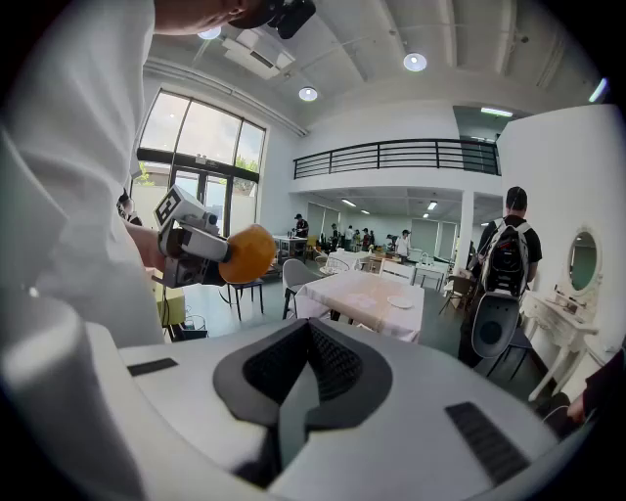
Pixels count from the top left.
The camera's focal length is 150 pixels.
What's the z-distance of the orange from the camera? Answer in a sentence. The camera depth at the orange is 0.17 metres.
